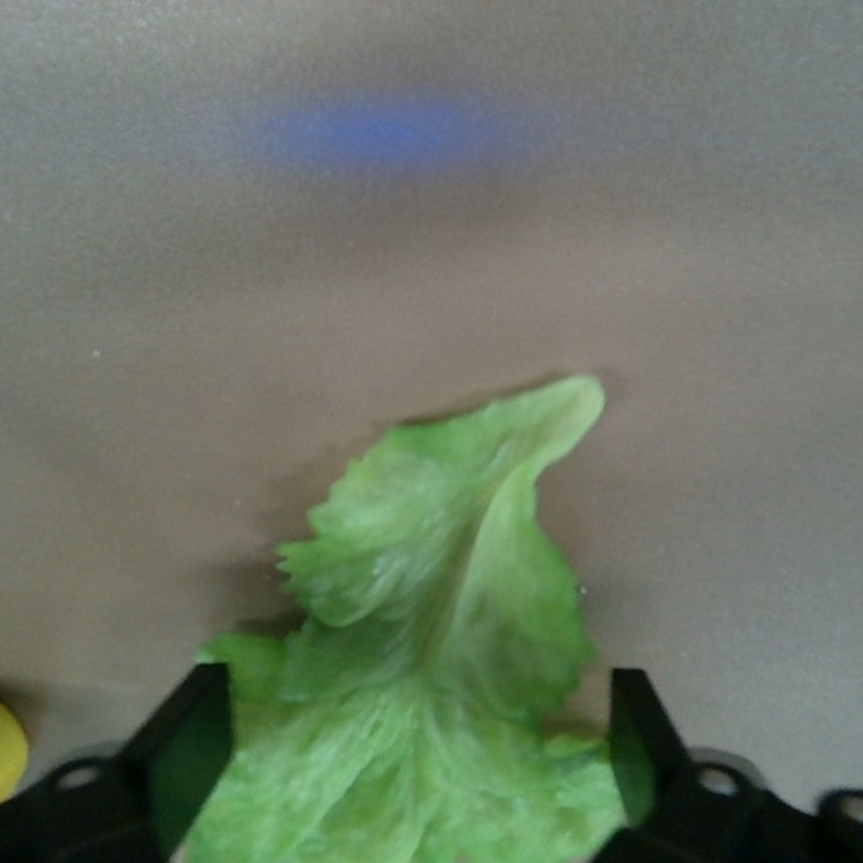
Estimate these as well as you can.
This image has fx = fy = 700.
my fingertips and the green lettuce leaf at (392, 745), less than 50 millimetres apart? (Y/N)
Y
